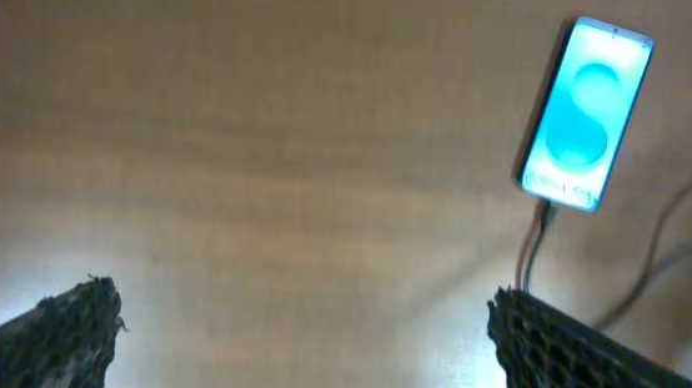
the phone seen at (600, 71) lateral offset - right: 25.7 centimetres
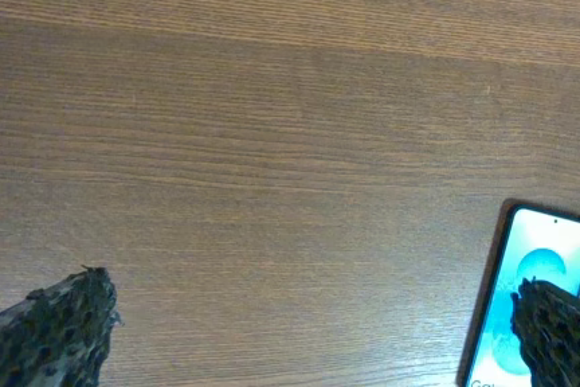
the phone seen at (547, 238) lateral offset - right: 17.8 centimetres
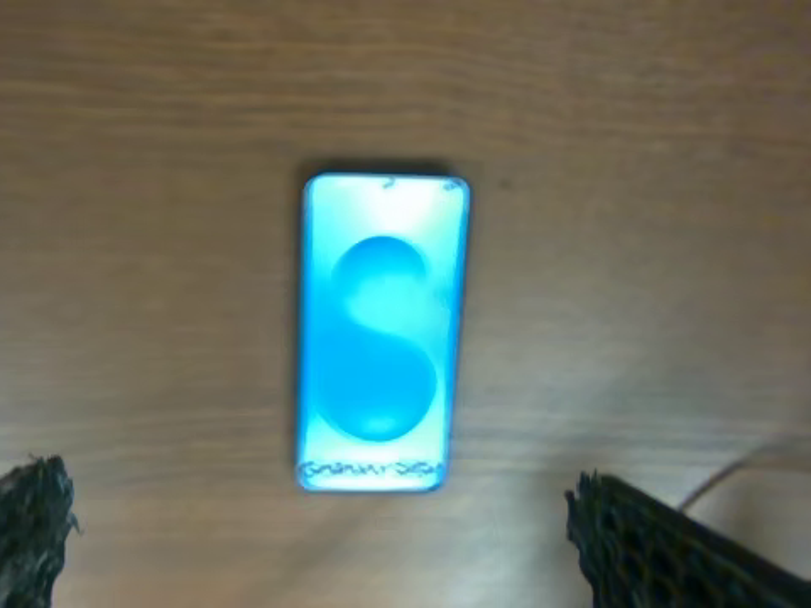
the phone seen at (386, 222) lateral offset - right: 2.5 centimetres
